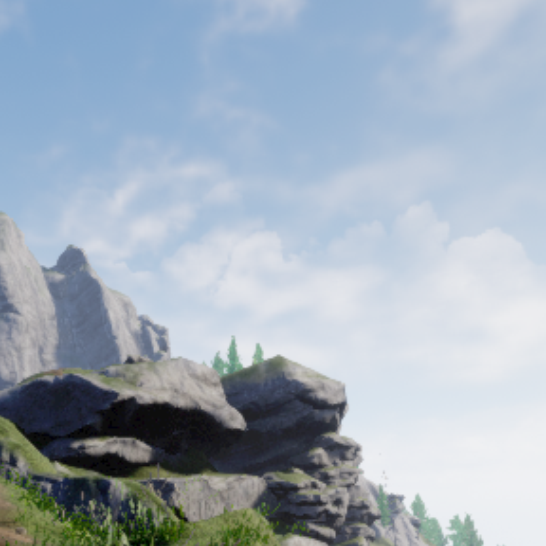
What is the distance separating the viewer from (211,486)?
5657 centimetres

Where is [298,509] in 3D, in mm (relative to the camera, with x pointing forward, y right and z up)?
(63767, 2562, -26092)

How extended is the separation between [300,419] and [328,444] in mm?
5800

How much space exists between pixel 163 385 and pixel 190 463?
9708 millimetres

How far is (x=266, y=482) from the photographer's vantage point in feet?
213

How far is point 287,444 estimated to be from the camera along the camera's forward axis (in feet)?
238

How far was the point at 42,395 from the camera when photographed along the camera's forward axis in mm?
53741

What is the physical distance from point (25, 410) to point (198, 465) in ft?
65.0

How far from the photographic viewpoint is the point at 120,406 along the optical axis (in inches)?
2080

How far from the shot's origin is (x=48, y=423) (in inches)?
2022

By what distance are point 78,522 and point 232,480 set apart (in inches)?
1794

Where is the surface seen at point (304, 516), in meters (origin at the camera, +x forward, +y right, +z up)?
(63.94, 3.19, -26.99)

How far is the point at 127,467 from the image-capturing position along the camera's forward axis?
54.9 metres

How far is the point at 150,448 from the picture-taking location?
56.9m

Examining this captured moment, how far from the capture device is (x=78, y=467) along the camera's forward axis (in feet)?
165

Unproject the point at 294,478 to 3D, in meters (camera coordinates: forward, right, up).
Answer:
(65.42, 2.15, -23.29)
